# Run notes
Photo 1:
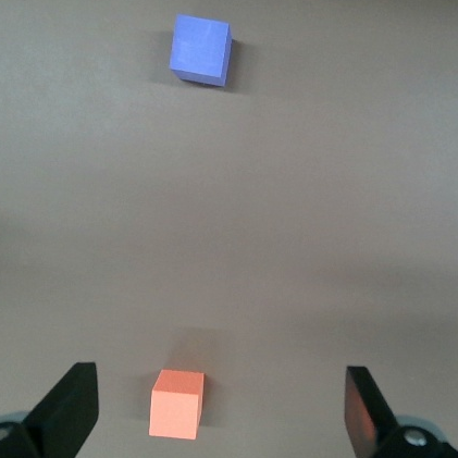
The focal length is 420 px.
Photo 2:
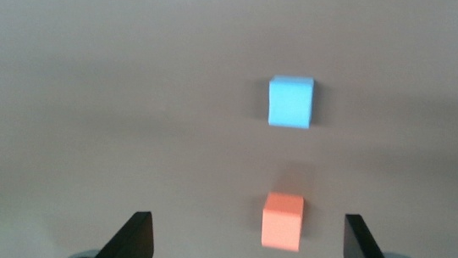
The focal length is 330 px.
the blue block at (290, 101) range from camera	46.6 centimeters
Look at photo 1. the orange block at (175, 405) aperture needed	6.7 centimeters
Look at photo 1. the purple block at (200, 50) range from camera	46.9 centimeters
